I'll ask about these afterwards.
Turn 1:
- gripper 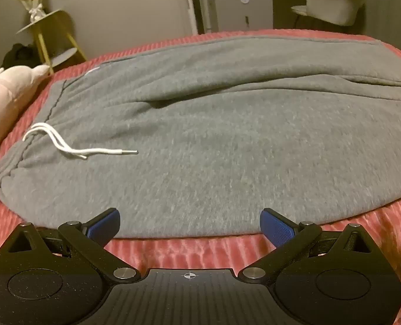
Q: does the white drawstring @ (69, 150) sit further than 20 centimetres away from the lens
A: Yes
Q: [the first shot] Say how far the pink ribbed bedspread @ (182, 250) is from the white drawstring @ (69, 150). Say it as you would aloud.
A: Twenty-one centimetres
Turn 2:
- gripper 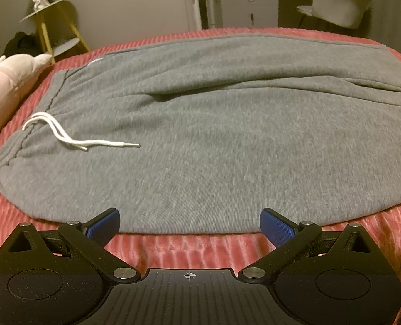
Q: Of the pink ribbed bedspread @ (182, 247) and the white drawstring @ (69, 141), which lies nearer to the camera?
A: The pink ribbed bedspread
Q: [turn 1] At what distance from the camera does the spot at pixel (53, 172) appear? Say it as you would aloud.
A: Twenty-seven centimetres
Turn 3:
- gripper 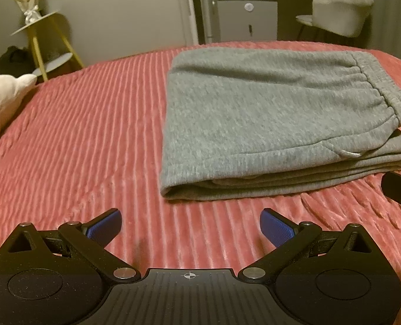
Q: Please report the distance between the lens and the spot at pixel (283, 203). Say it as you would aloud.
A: Twenty-one centimetres
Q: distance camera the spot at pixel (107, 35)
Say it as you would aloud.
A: One hundred forty-eight centimetres
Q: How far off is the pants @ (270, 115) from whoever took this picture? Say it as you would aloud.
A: Twenty-four centimetres
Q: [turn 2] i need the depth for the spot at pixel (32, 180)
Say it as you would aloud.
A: Twenty-four centimetres
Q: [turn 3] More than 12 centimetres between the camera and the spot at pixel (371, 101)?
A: Yes
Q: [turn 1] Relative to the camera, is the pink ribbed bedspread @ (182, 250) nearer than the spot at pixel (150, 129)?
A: Yes
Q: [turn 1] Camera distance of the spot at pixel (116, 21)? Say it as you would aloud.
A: One hundred forty-seven centimetres
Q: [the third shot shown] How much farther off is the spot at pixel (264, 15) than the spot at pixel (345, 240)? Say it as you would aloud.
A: One hundred six centimetres
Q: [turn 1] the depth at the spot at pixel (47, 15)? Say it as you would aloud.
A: One hundred six centimetres
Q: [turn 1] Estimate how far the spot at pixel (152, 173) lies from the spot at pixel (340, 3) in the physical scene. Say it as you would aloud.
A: One hundred fifty-six centimetres
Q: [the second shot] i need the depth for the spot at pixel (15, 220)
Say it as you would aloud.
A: Twenty centimetres
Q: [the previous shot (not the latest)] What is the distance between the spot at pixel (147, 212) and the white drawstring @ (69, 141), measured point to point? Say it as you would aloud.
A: Sixteen centimetres
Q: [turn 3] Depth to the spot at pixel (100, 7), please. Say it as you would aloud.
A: One hundred twenty-nine centimetres
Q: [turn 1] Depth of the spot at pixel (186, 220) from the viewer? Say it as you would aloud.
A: Twenty centimetres
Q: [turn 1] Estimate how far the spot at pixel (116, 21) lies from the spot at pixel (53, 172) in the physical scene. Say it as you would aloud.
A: One hundred seventy-seven centimetres
